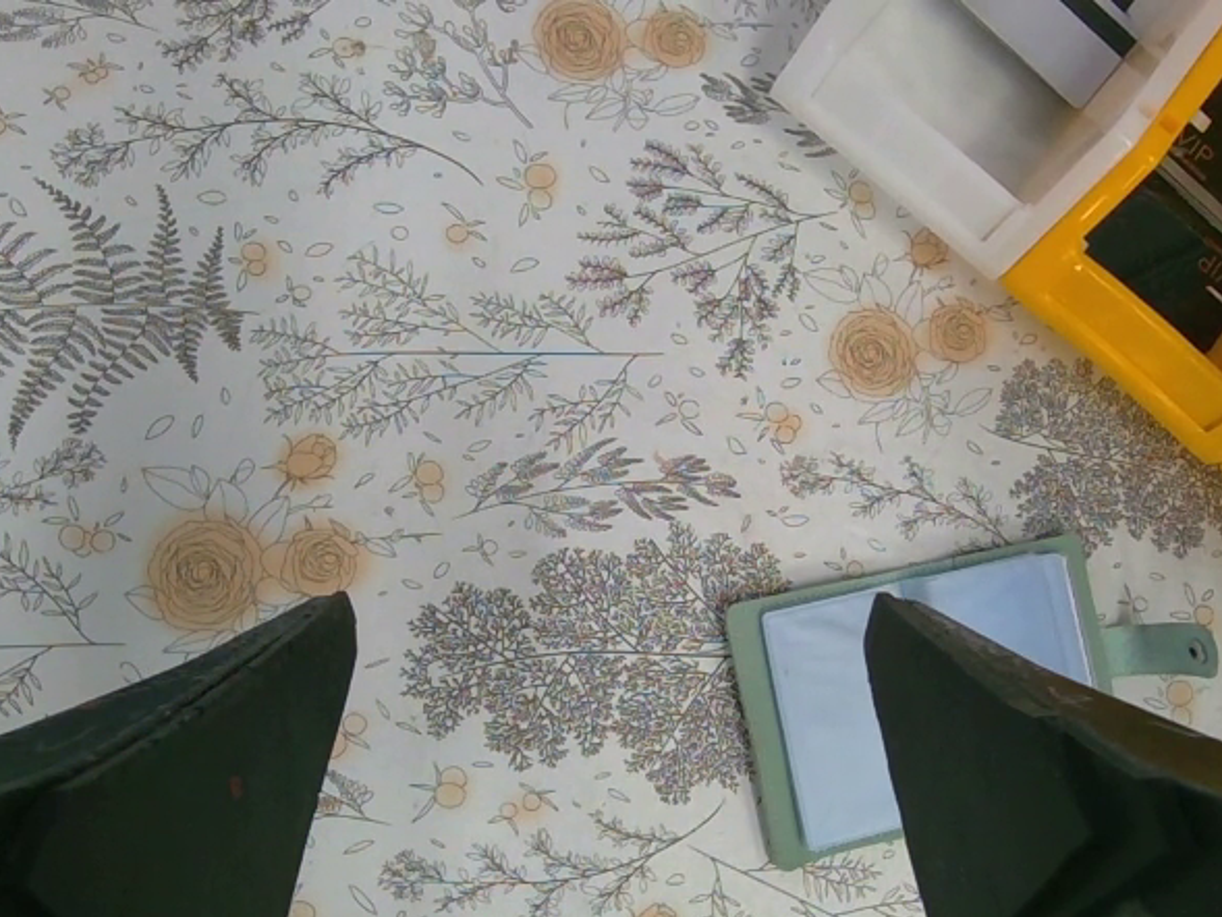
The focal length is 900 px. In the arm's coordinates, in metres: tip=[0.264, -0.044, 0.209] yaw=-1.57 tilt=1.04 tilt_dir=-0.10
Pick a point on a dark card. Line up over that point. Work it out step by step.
Dark card: at (1158, 247)
Spot straight below the gripper: (538, 636)
Gap right in the image ≈ 0.275 m
Gap up in the image ≈ 0.174 m
Image right, in the arm's axes = (cos(yaw), sin(yaw)) = (cos(-1.57), sin(-1.57)) = (0.001, -1.000)
Image up, in the arm's axes = (-sin(yaw), cos(yaw)) = (1.000, 0.001)
Move = gap right * image right + gap up * image up = 0.275 * (0.001, -1.000) + 0.174 * (1.000, 0.001) = (0.174, -0.275) m
New position = tip + move = (0.264, -0.044) + (0.174, -0.275) = (0.438, -0.319) m
Length of the move = sqrt(0.174^2 + (-0.275)^2) = 0.325 m
Lined up to begin with (within 0.02 m)? 0.325 >= 0.02, so no
